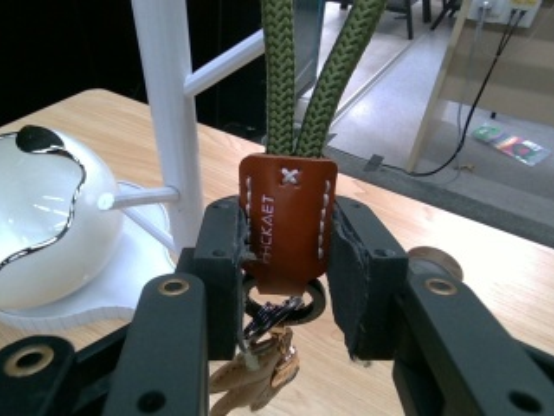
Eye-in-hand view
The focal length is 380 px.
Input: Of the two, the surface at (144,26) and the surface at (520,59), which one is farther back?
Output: the surface at (520,59)
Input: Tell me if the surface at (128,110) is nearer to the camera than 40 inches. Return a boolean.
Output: true
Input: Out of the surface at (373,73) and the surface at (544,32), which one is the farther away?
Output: the surface at (373,73)
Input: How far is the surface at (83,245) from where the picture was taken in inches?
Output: 9.3 inches
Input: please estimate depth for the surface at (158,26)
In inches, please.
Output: 5.3 inches
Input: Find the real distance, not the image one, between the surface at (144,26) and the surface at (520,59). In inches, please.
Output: 50.2 inches
